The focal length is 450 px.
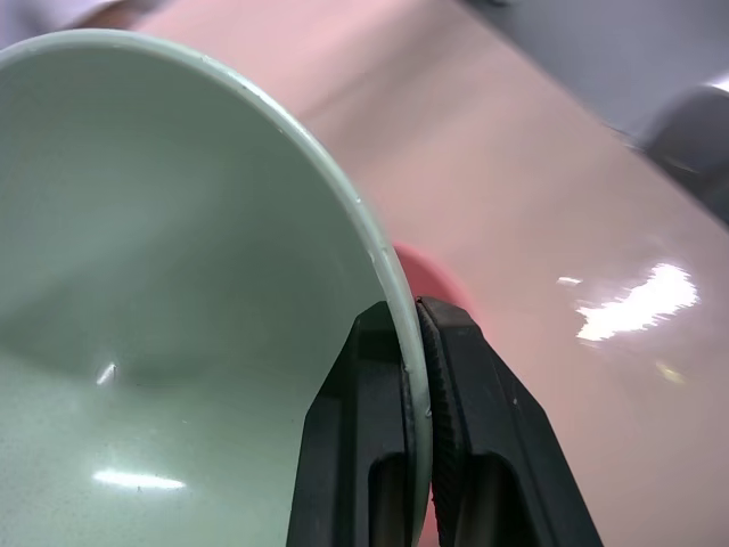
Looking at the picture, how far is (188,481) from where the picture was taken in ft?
0.414

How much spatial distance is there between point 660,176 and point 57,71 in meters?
0.247

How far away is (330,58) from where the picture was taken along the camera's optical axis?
1.202 ft

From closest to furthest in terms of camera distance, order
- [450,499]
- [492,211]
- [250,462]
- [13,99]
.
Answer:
[450,499] < [13,99] < [250,462] < [492,211]

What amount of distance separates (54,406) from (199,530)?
0.056 meters

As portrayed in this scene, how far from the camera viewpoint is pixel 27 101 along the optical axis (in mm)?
89

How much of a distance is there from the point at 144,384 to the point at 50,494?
39mm

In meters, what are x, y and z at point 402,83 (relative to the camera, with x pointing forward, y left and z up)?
(0.320, -0.027, 0.137)

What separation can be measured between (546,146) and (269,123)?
8.93 inches

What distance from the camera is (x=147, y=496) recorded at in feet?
0.417

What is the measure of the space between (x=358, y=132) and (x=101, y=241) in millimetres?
226

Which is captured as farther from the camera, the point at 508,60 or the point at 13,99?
the point at 508,60

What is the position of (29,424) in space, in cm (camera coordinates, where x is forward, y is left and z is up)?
(12.7, 9.7, -4.3)

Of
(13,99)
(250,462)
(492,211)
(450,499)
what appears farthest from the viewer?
(492,211)

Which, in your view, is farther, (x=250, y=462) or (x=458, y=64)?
(x=458, y=64)

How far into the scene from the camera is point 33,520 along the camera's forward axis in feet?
0.410

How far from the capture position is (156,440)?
5.15 inches

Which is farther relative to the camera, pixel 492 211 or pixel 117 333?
pixel 492 211

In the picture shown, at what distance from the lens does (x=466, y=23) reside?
0.321 m

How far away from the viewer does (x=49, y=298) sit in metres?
0.125

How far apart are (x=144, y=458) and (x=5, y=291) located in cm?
6.0

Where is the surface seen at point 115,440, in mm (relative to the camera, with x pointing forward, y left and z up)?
(131, 73, -49)

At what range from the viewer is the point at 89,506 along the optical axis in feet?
0.417
